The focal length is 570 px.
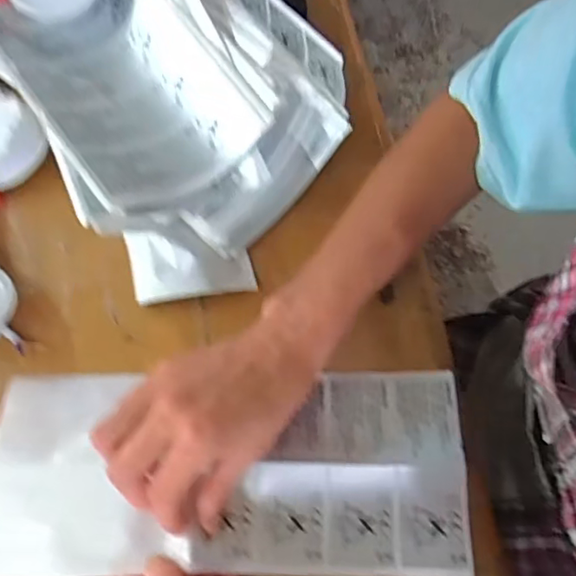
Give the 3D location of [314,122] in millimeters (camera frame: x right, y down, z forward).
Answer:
(20, -118, 411)

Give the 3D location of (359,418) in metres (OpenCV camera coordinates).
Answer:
(0.046, 0.085, 0.365)

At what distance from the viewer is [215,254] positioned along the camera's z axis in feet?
1.336

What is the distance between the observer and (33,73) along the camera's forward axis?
0.402 metres

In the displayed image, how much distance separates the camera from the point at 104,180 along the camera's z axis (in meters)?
0.361

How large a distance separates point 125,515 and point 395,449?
170mm

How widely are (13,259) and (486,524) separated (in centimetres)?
37.7

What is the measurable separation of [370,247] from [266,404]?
11.9cm

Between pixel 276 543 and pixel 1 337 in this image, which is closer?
pixel 276 543

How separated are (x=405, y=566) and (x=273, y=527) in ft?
0.266

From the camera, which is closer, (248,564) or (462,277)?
(248,564)

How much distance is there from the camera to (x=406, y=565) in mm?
325

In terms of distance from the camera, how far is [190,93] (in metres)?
0.404

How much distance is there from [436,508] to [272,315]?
15.4 centimetres

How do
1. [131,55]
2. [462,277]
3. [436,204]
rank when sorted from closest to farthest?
[436,204], [131,55], [462,277]

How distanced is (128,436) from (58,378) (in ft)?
0.364

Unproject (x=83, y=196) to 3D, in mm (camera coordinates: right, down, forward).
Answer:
(-124, -56, 358)

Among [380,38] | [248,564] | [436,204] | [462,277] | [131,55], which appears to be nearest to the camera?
[248,564]

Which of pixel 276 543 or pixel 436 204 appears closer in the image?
pixel 276 543

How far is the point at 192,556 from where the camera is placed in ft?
1.072

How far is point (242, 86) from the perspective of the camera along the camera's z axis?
1.278ft

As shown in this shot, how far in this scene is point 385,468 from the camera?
346 mm

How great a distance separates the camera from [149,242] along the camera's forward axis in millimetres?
407
